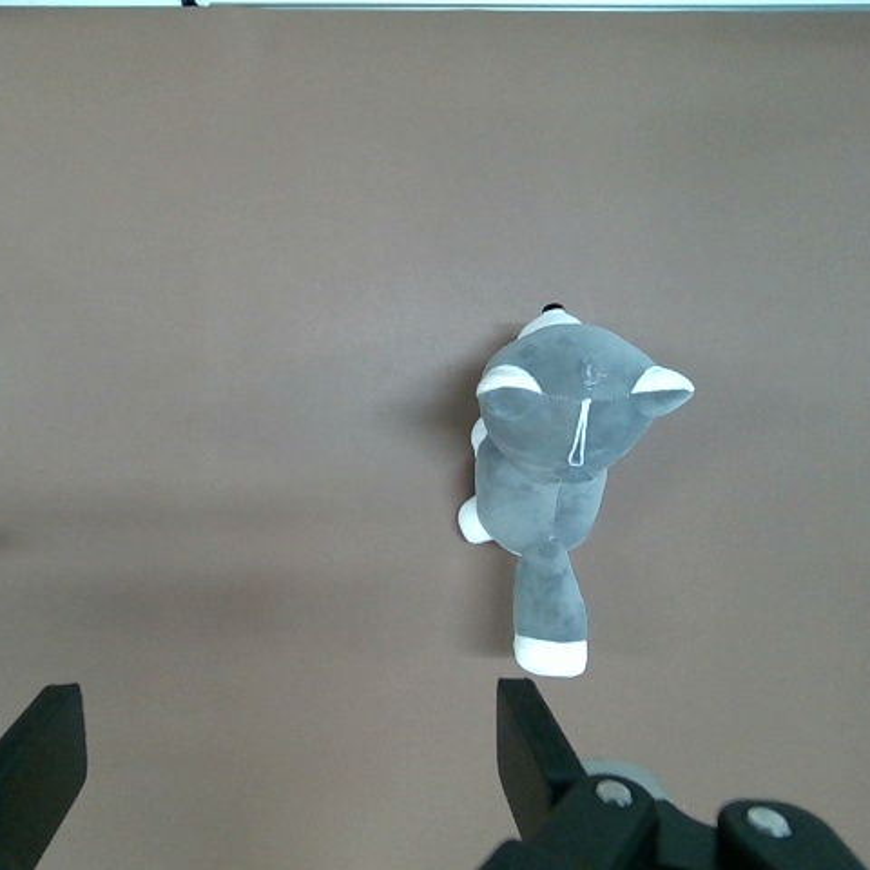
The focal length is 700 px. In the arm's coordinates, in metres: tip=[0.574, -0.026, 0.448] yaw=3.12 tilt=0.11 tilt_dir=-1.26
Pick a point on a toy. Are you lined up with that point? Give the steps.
Toy: at (570, 397)
Going straight down, the gripper lands at: (339, 497)
Error right in the image ~ 0.154 m
Error up in the image ~ 0.079 m
Image right, in the arm's axes = (cos(yaw), sin(yaw)) = (cos(3.12), sin(3.12)) = (-1.000, 0.022)
Image up, in the arm's axes = (-sin(yaw), cos(yaw)) = (-0.022, -1.000)
Move = error right * image right + error up * image up = 0.154 * (-1.000, 0.022) + 0.079 * (-0.022, -1.000) = (-0.156, -0.076) m
Target = tip + move = (0.574, -0.026) + (-0.156, -0.076) = (0.418, -0.102) m
Length of the move = sqrt((-0.156)**2 + (-0.076)**2) = 0.174 m
Lined up (within 0.02 m)? 0.174 >= 0.02, so no
